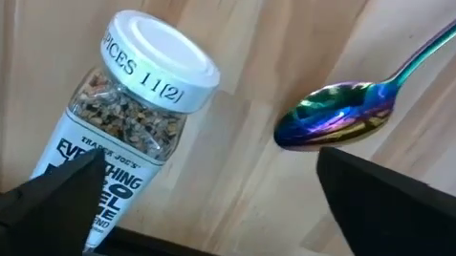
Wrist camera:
The gripper should point straight at the spice jar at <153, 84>. How far must it move in each in-plane direction? In mm, please. No need to be exact.
21 millimetres to the left, 26 millimetres up

How far should you strafe to line up with the rainbow spoon at <344, 111>? In mm, please. No need to be exact.
57 millimetres to the right

Find the gripper-frame vertical offset from the pointing axis to the rainbow spoon at <344, 111>. In mm, please. No need to be exact.
9 millimetres up

